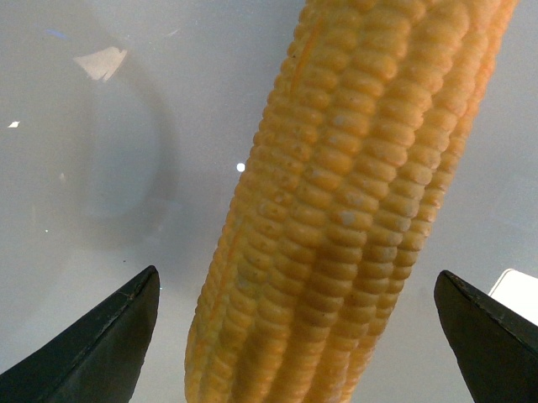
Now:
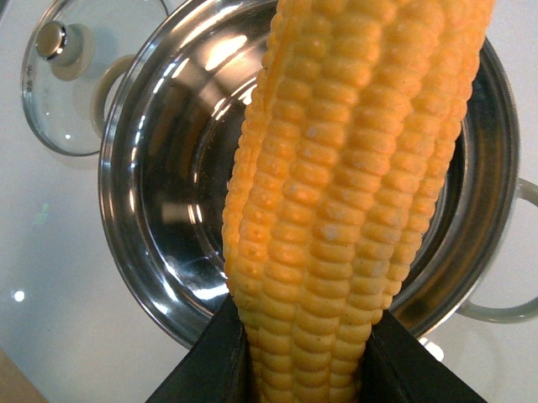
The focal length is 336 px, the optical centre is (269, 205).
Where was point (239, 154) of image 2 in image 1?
moved
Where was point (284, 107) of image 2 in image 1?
moved
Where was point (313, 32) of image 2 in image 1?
moved
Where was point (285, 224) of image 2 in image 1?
moved
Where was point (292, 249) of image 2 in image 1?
moved
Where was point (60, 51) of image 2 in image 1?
out of view
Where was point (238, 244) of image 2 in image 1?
moved
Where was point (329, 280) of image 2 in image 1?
moved
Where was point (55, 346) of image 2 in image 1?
out of view
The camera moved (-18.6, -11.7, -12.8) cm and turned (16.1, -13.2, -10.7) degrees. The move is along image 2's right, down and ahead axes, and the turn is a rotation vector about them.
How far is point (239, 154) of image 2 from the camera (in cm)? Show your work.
In image 1: it moved, so can't triangulate
Estimated depth ~ 7.7 cm
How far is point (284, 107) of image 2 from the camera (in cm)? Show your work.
In image 1: it moved, so can't triangulate
Estimated depth ~ 6.7 cm
